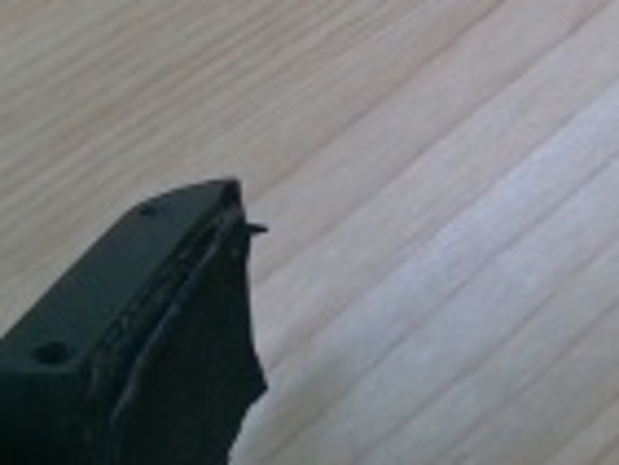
how far is it the surface at 230,278 to the surface at 533,410
In centimeters, please.
=> about 5.4 centimetres
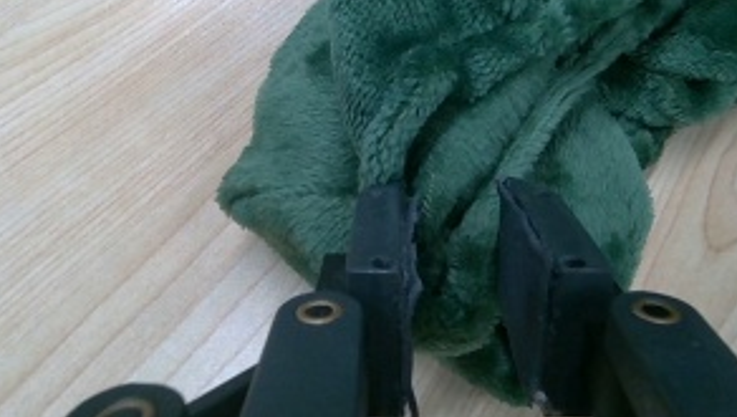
how far is it the surface at 531,46 to the surface at 448,84
In centimeters, please.
=> about 1.6 centimetres
